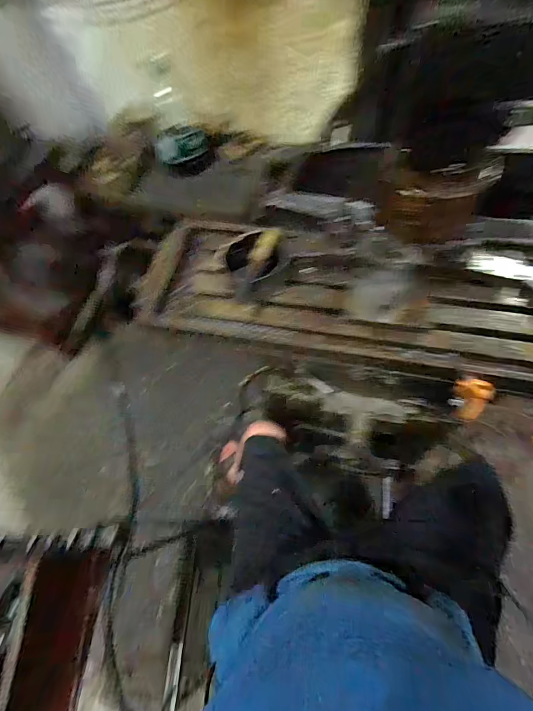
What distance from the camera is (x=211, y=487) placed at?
1.08 meters

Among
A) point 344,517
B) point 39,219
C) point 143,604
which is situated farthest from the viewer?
point 39,219

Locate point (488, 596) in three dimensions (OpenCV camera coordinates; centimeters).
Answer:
(34.0, 36.9, 52.5)

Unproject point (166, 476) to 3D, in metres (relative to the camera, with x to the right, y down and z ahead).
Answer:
(-0.378, 0.458, 1.300)

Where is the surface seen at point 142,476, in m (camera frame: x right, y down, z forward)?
(-0.477, 0.465, 1.321)

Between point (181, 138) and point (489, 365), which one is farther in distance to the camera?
point (181, 138)

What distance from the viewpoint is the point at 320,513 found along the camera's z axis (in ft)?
2.06

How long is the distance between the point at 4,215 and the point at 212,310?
1.08 meters

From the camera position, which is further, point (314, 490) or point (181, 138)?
point (181, 138)

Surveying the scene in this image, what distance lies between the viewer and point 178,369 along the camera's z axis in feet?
4.65

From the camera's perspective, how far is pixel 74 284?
1.51m

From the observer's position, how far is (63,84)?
1554mm

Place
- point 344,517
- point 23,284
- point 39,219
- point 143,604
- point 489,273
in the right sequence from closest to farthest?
point 489,273 < point 344,517 < point 143,604 < point 39,219 < point 23,284

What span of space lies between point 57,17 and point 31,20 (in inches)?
3.84

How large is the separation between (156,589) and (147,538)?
16.3 centimetres

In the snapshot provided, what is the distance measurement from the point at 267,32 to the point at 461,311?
142.2 centimetres

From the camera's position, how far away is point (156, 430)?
1.37m

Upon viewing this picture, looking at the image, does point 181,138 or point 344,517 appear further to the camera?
point 181,138

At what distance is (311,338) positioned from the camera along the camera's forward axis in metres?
0.58

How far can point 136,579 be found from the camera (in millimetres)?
1164

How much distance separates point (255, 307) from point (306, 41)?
53.62 inches

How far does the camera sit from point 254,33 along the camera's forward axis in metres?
1.31

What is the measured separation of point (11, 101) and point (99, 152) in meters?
0.46
